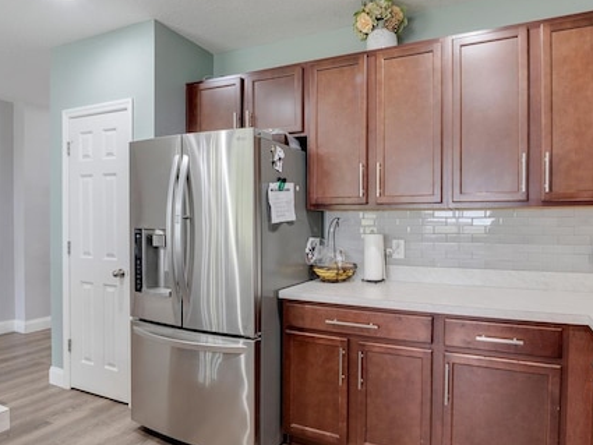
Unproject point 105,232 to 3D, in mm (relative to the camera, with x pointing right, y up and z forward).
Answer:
(-1380, -74, 3031)

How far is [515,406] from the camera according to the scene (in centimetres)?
174

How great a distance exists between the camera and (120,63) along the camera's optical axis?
9.73 ft

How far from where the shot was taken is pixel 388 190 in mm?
2334

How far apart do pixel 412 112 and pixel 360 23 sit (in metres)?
0.69

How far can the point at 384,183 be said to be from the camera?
7.70ft

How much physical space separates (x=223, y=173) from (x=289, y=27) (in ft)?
4.42

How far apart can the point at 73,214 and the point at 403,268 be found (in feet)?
8.19

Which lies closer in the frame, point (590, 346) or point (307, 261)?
point (590, 346)

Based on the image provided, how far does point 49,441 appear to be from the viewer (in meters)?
2.45

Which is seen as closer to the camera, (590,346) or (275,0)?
(590,346)

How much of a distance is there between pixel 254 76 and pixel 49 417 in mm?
2637

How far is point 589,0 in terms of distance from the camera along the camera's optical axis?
7.27 ft

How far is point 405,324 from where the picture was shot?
1959 millimetres

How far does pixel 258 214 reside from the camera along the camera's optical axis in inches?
84.3

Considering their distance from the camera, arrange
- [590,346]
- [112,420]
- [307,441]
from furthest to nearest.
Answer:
1. [112,420]
2. [307,441]
3. [590,346]

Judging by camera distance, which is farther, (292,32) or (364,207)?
(292,32)

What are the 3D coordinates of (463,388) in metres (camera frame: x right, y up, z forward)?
(0.78, -0.77, 1.84)

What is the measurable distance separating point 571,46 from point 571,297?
1.24m

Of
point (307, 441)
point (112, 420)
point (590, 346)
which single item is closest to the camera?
point (590, 346)

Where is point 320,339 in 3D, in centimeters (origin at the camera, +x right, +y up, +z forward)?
(13, -63, 217)

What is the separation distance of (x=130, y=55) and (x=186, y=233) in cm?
149

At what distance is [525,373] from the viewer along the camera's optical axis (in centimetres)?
172
